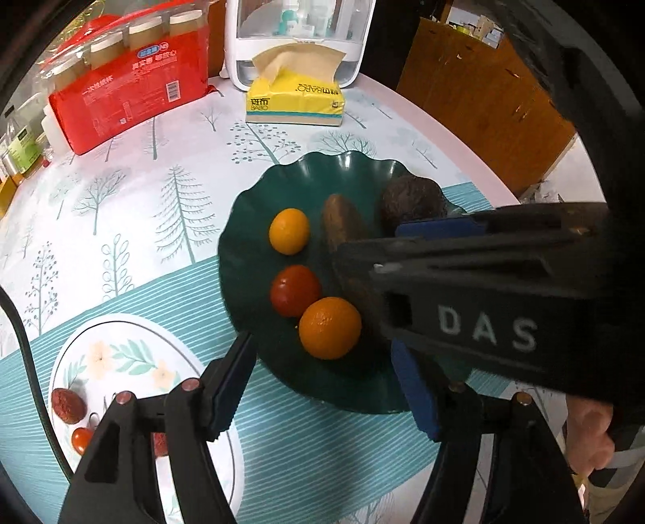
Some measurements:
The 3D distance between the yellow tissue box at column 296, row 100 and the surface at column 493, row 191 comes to 33.0 centimeters.
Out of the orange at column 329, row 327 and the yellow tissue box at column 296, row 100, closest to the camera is the orange.
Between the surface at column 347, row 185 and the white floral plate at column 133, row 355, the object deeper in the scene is the surface at column 347, row 185.
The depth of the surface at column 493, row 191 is 31.6 centimeters.
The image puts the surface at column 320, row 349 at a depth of 14.2 centimeters.
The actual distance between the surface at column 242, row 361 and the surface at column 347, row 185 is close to 19.9 centimeters.
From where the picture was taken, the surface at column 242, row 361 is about 9.5 centimeters away.
